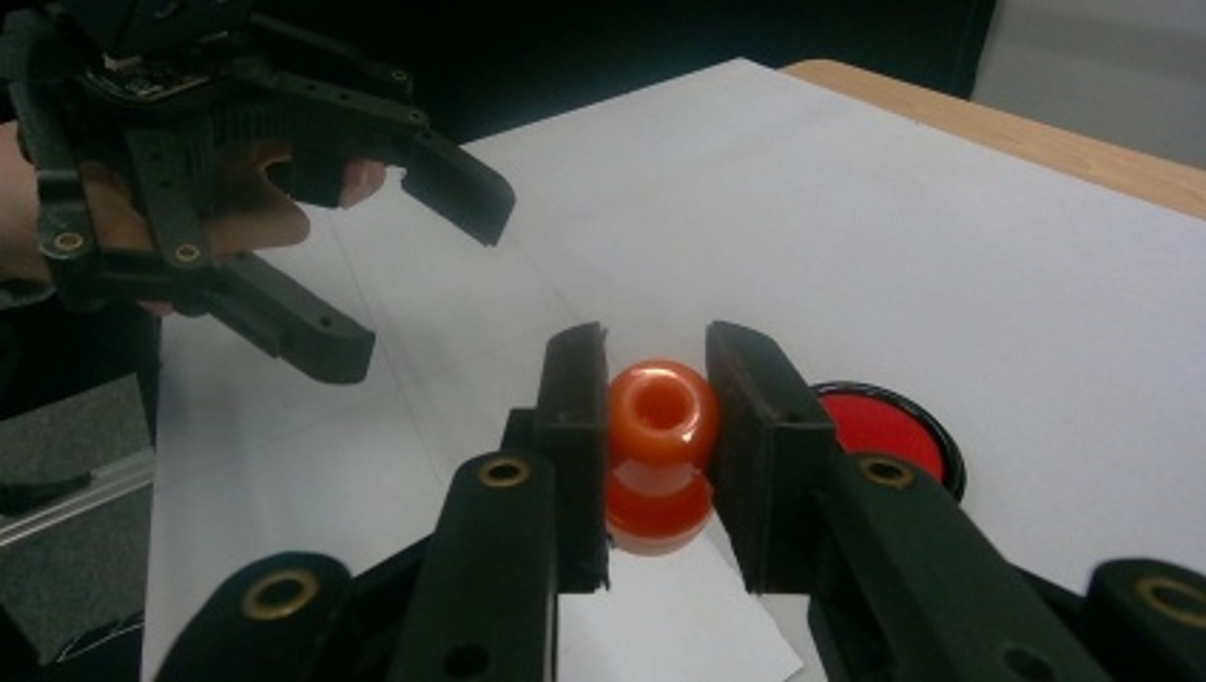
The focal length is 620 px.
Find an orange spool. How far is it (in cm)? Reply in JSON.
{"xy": [664, 410], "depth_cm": 9.3}
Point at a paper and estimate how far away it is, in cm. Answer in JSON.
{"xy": [948, 277], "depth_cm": 30.4}
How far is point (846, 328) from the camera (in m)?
0.284
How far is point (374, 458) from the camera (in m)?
0.257
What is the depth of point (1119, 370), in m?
0.247
